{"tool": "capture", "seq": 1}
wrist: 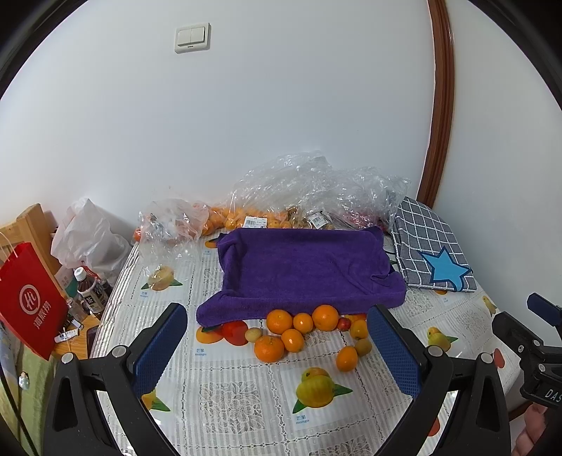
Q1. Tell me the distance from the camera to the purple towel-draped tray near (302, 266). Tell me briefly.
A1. 44.4 cm from the camera.

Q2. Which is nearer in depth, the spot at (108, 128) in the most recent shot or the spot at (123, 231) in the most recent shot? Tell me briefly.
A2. The spot at (108, 128) in the most recent shot.

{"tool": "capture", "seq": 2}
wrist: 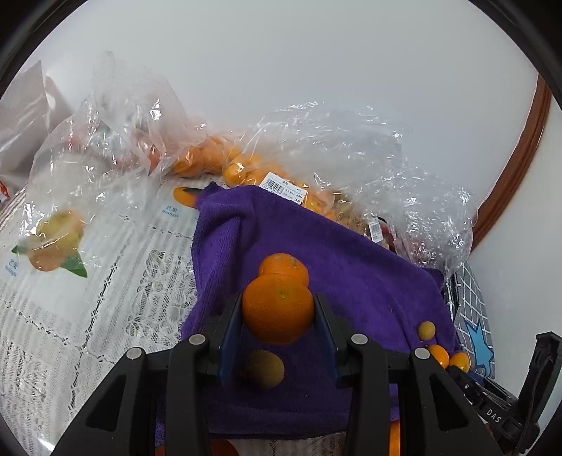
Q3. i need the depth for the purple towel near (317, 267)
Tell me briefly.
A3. About 23.0 cm from the camera.

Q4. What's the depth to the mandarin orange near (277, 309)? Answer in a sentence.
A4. It's about 9.9 cm away.

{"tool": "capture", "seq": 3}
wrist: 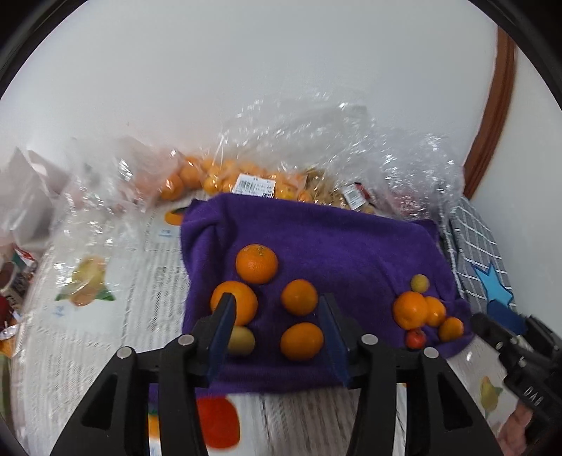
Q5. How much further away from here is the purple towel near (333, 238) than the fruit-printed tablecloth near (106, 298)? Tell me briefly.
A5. Close to 12.3 cm.

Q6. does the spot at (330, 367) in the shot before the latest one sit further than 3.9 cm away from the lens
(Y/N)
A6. Y

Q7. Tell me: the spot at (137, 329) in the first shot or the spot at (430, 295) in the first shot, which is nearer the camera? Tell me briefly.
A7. The spot at (137, 329) in the first shot.

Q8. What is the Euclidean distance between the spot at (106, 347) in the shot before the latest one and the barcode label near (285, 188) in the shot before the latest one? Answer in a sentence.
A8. My estimate is 25.4 cm.

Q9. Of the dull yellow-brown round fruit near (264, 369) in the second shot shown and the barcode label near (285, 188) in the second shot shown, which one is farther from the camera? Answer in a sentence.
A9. The barcode label is further away.

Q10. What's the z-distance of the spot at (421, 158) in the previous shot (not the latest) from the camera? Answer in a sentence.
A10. It's 36.7 cm away.

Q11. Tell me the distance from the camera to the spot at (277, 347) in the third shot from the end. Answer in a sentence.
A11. The camera is 27.1 cm from the spot at (277, 347) in the third shot from the end.

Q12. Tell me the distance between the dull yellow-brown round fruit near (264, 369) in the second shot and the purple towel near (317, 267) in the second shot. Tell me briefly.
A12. Looks like 13.9 cm.

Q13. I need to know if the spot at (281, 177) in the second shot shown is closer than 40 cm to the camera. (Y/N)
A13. Y

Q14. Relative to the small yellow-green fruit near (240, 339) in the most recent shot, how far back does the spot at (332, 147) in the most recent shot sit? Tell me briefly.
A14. About 18.0 cm further away.

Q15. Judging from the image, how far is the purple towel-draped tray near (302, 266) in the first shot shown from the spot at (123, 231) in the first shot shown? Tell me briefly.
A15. Close to 59.5 cm.

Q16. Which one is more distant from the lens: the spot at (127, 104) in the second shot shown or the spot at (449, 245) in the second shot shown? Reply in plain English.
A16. The spot at (449, 245) in the second shot shown, I'd say.

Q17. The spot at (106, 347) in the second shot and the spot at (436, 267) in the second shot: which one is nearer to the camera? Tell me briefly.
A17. Should be the spot at (106, 347) in the second shot.

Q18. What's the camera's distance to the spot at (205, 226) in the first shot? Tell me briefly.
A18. Somewhere near 50.6 cm.

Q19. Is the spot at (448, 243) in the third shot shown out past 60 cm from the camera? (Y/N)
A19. N

